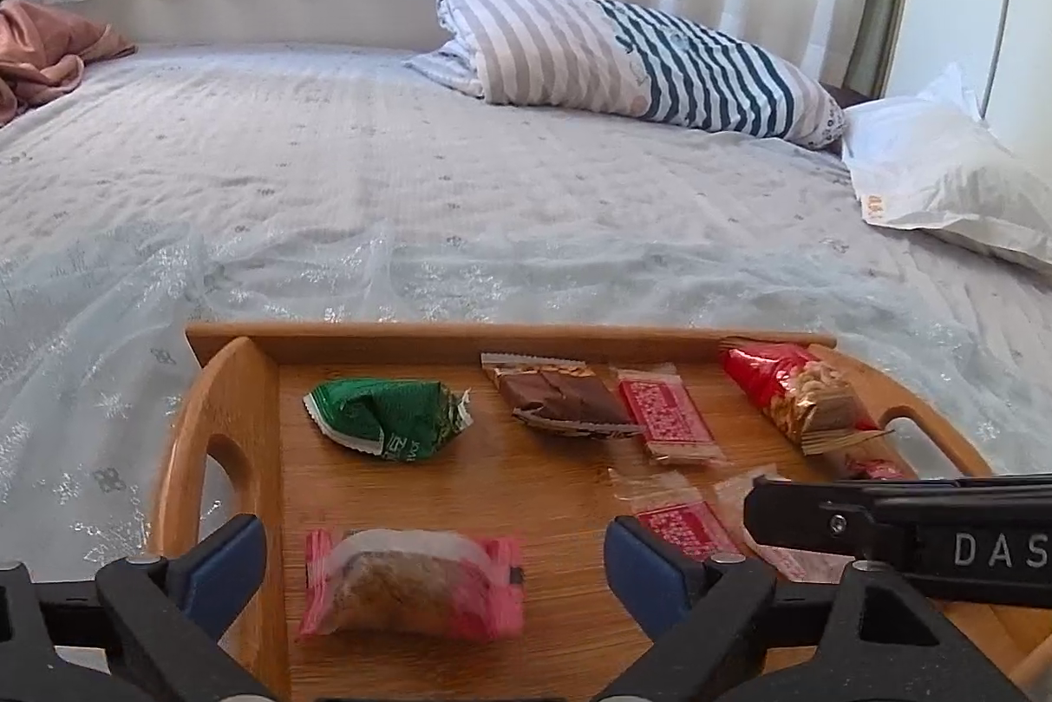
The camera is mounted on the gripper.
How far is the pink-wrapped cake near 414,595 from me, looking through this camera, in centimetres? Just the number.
17.2
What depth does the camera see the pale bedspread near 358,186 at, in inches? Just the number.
20.4
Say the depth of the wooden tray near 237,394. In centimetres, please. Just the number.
23.6
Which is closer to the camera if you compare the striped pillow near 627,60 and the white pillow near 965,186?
white pillow
